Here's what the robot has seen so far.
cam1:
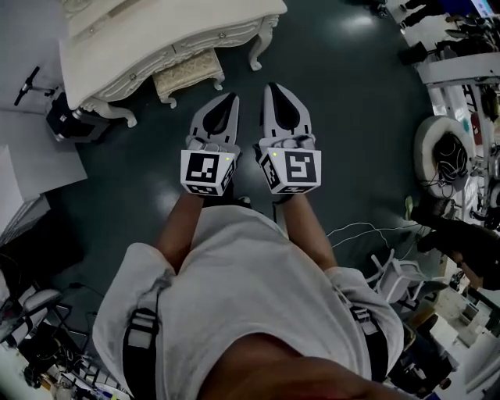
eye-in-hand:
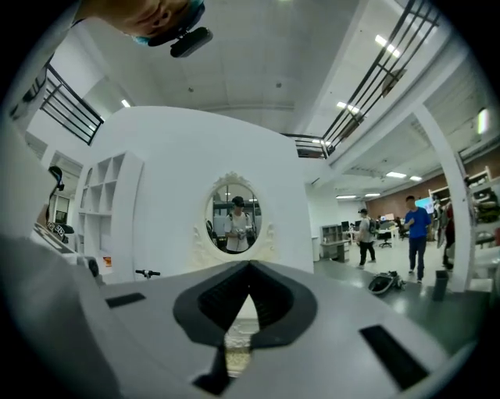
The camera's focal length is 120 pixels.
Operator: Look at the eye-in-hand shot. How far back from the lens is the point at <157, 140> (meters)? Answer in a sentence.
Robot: The depth is 1.010 meters.
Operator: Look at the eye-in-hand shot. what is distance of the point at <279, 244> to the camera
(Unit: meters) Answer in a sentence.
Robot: That's 0.841 meters.
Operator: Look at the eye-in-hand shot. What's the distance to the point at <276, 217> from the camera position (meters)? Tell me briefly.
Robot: Somewhere near 0.888 meters.
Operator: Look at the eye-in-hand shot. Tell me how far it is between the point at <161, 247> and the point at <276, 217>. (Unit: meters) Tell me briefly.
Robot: Just about 0.970 meters.
